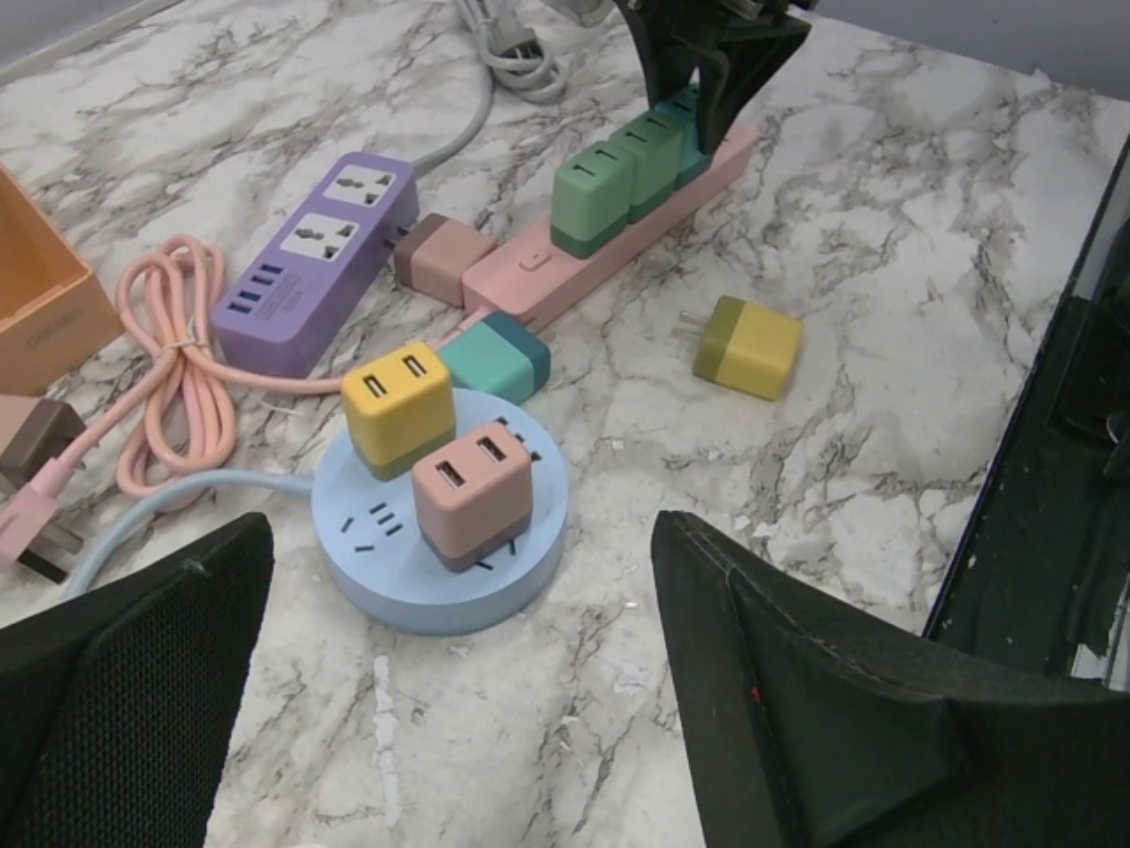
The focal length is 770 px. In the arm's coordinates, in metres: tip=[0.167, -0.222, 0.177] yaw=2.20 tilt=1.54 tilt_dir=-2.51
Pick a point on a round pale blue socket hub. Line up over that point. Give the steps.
Round pale blue socket hub: at (433, 601)
Spot straight below the gripper: (485, 766)
Error right in the picture ≈ -0.020 m
Error up in the picture ≈ 0.051 m
Picture right, in the arm's axes = (cos(yaw), sin(yaw)) = (cos(2.20), sin(2.20)) = (-0.589, 0.808)
Picture up, in the arm's axes = (-sin(yaw), cos(yaw)) = (-0.808, -0.589)
Move = error right × picture right + error up × picture up = -0.020 × (-0.589, 0.808) + 0.051 × (-0.808, -0.589) = (-0.029, -0.046) m
Target = tip + move = (0.167, -0.222) + (-0.029, -0.046) = (0.138, -0.268) m
Length of the move = √((-0.029)² + (-0.046)²) = 0.054 m
Lined up before moving (within 0.02 m)? 0.054 ≥ 0.02, so no
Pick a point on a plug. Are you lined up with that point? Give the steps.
Plug: at (749, 336)
Spot straight below the gripper: (485, 766)
Error right in the picture ≈ 0.130 m
Error up in the picture ≈ 0.191 m
Picture right, in the arm's axes = (cos(yaw), sin(yaw)) = (cos(2.20), sin(2.20)) = (-0.589, 0.808)
Picture up, in the arm's axes = (-sin(yaw), cos(yaw)) = (-0.808, -0.589)
Move = error right × picture right + error up × picture up = 0.130 × (-0.589, 0.808) + 0.191 × (-0.808, -0.589) = (-0.231, -0.007) m
Target = tip + move = (0.167, -0.222) + (-0.231, -0.007) = (-0.064, -0.229) m
Length of the move = √((-0.231)² + (-0.007)²) = 0.231 m
Lined up (within 0.02 m)? 0.231 ≥ 0.02, so no
